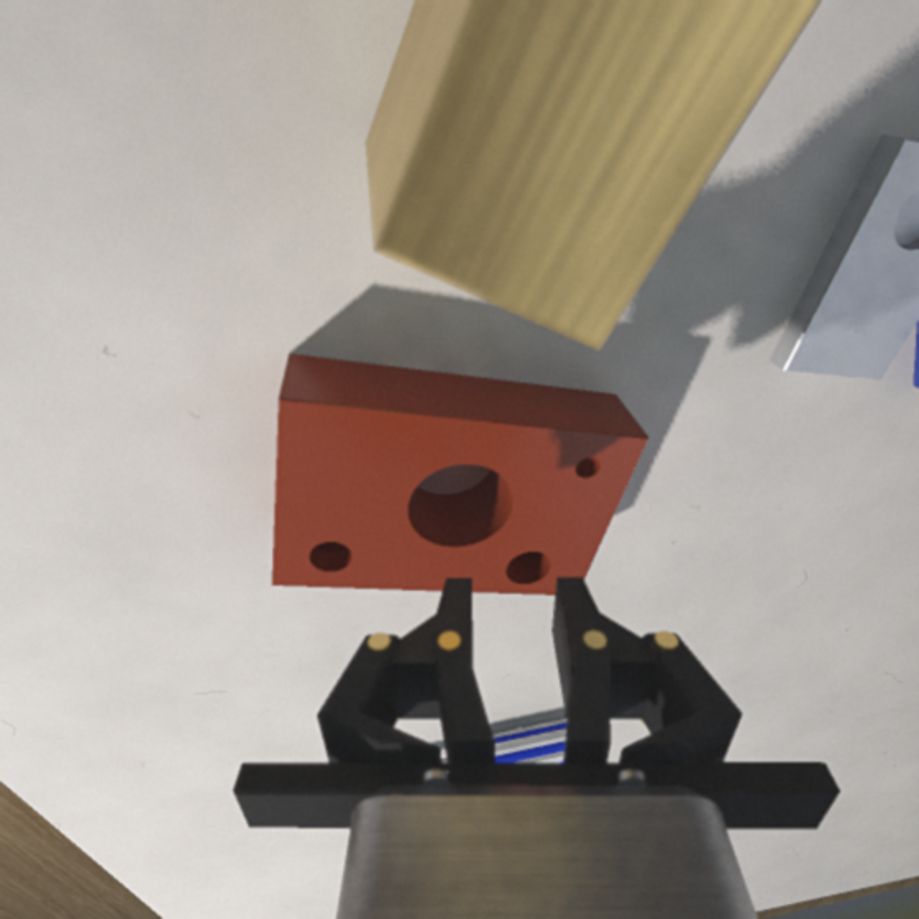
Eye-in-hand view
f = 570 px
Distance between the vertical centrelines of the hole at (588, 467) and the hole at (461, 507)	41 millimeters
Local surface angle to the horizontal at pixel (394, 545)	0 deg
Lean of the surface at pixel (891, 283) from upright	90 deg
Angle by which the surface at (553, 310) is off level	0 deg
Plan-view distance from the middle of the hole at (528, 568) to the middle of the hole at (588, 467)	44 millimeters
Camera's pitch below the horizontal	54 deg
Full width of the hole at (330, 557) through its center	13 millimeters
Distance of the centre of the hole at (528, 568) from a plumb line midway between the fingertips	32 millimeters
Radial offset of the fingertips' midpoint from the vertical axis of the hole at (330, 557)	51 millimeters
